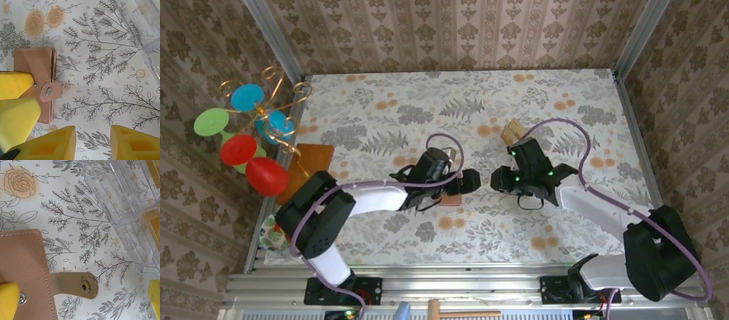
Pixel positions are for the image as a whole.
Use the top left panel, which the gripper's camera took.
<question>What lateral correction lines the TCP up with the card holder near (32, 67)? No need to be exact. Tell me briefly.</question>
<answer>Approximately 8 centimetres left.</answer>
<question>In the direction the gripper is pointing, how far off is the card holder near (32, 67)? No need to be exact. Tell me briefly.</question>
<answer>About 12 centimetres along the axis.</answer>
